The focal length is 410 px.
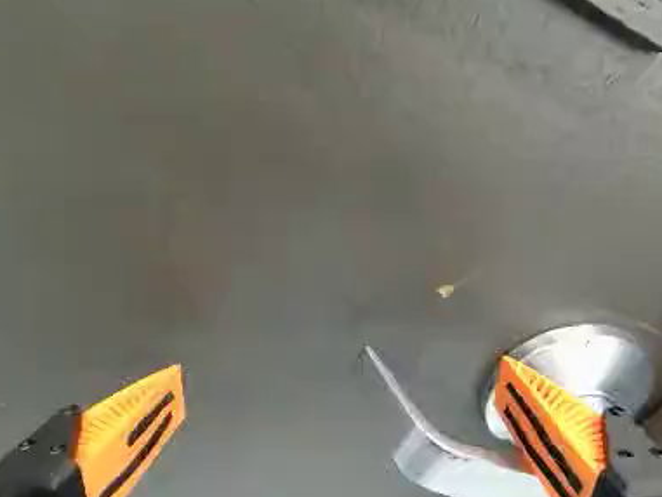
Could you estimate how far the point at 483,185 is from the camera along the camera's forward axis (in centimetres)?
16.8

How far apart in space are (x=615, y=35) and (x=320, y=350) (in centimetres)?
16.8

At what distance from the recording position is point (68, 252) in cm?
17.2

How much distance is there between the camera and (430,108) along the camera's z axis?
15.4 centimetres

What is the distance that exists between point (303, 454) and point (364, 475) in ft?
0.141

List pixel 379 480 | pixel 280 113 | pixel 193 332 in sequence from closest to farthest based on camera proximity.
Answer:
pixel 280 113
pixel 193 332
pixel 379 480

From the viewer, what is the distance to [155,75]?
14.5 cm

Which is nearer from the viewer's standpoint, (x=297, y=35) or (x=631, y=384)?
(x=297, y=35)

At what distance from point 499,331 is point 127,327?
177mm

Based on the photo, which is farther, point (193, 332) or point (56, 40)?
point (193, 332)

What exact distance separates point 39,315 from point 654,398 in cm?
31.8

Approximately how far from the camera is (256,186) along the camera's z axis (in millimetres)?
164

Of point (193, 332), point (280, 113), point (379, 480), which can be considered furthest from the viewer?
point (379, 480)

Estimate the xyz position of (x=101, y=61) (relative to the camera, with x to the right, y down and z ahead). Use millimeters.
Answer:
(-76, -62, 142)

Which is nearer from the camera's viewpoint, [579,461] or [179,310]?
[579,461]

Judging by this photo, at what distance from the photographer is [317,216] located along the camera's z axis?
0.559ft

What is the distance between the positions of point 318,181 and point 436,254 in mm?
60

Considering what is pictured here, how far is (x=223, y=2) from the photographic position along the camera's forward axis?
0.450 ft

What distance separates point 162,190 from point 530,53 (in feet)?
0.464

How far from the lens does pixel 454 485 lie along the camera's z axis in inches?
5.79

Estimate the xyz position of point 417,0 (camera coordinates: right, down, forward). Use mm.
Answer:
(28, -79, 140)

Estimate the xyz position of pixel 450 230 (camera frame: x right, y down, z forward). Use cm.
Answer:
(5.0, -0.7, 17.6)

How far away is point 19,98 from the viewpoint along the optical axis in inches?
5.74
